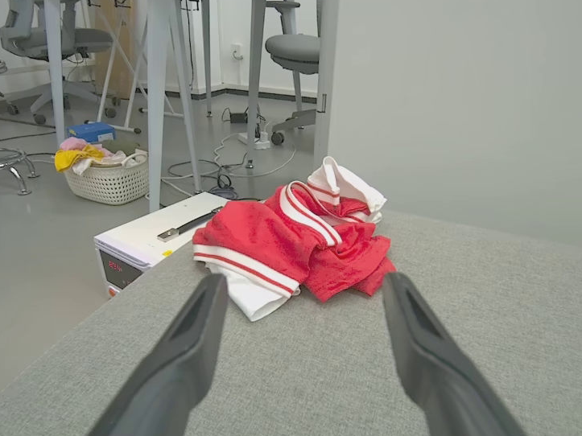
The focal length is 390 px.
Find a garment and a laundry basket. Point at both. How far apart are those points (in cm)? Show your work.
Garment: at (290, 241), depth ≈ 34.0 cm
Laundry basket: at (111, 185), depth ≈ 130.4 cm
Offset across the image ≈ 63.4 cm
Depth offset = 130.4 - 34.0 = 96.4 cm
Distance = sqrt(offset across the image^2 + depth offset^2) = sqrt(63.4^2 + 96.4^2) = 115.4 cm
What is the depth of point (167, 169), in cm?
170.4
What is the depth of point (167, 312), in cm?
34.2
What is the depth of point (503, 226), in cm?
70.2
